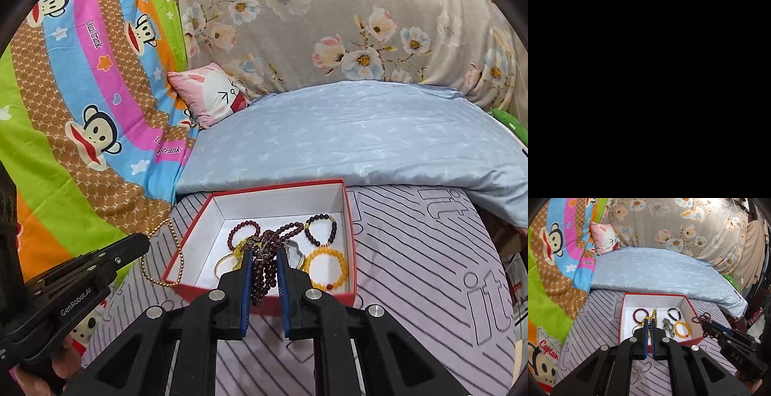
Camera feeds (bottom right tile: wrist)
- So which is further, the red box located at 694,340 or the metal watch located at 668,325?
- The metal watch.
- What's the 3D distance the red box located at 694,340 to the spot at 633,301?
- 23.5 cm.
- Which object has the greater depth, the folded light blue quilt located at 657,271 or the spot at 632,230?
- The spot at 632,230.
